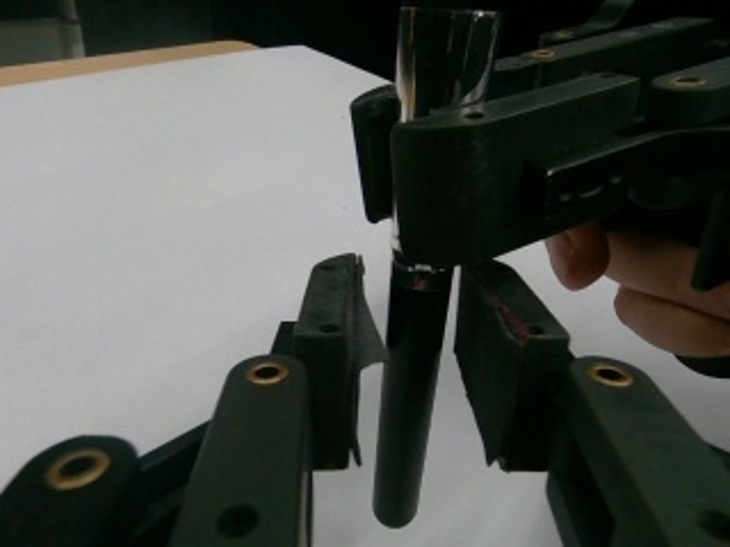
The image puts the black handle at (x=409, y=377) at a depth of 9.0 cm.
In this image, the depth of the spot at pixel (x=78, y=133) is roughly 32.0 cm.
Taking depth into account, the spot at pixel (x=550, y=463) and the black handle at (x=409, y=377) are 2.7 cm apart.
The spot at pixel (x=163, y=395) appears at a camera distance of 18.0 cm.
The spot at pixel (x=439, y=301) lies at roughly 8.3 cm from the camera.
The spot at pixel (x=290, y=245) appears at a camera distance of 26.5 cm.
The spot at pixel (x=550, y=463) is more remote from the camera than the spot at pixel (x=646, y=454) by 2.1 cm.
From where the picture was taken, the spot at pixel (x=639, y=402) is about 6.2 cm away.
